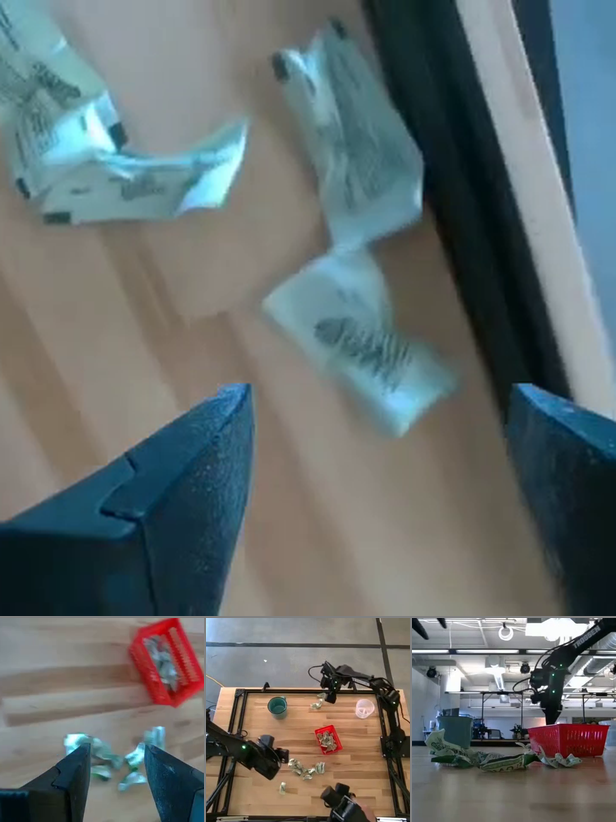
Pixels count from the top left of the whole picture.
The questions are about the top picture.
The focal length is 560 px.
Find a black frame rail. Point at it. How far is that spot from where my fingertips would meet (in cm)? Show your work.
Where the fingertips would meet: at (392, 404), depth ≈ 10.9 cm
Black frame rail: at (466, 223), depth ≈ 16.8 cm
Forward = object depth - fingertip depth = 16.8 - 10.9 = 5.9 cm
Right of the fingertips ≈ 2.8 cm
Down from the fingertips ≈ -4.4 cm
Total distance = √(forward² + right² + down²) = √(5.9² + 2.8² + (-4.4)²) = 7.9 cm
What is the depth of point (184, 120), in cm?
16.0
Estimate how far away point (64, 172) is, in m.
0.15
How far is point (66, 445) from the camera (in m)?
0.17
